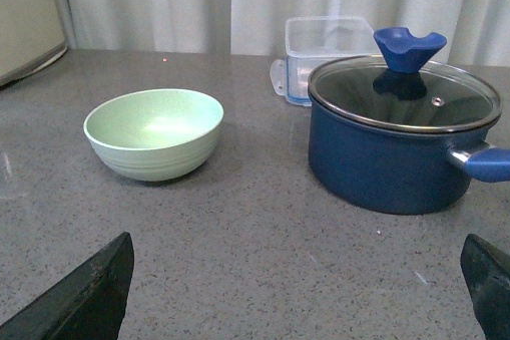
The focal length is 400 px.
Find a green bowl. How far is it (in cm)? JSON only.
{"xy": [153, 133], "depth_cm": 44.2}
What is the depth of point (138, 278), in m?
0.288
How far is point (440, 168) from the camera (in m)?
0.315
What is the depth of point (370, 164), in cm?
32.6
